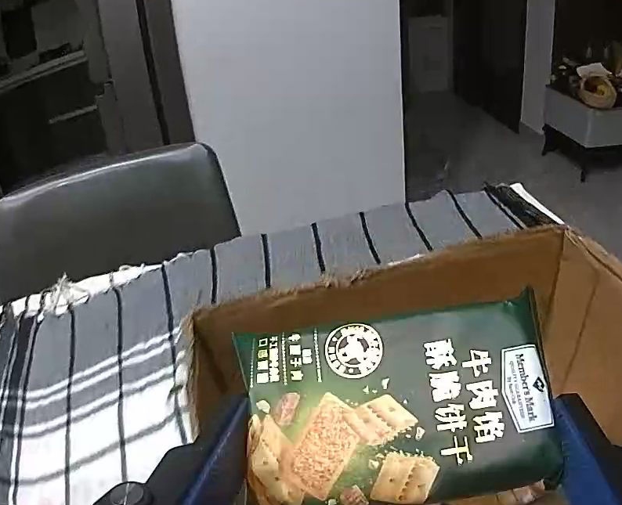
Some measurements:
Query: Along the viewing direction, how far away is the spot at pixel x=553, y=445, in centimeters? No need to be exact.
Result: The spot at pixel x=553, y=445 sits about 9 cm away.
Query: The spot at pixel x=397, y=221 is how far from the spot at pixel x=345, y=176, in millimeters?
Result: About 885 mm apart.
